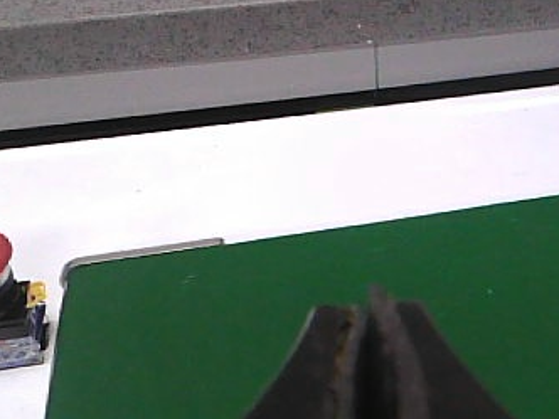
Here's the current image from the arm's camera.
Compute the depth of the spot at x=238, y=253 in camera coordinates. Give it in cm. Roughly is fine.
41 cm.
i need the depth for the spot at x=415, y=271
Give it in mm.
393 mm.
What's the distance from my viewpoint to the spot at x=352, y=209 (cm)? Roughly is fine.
52 cm.
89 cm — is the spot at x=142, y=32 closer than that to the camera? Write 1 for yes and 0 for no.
1
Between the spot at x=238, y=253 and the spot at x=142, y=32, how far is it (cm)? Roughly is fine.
20 cm.
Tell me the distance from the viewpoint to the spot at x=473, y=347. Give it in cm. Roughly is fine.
36 cm.
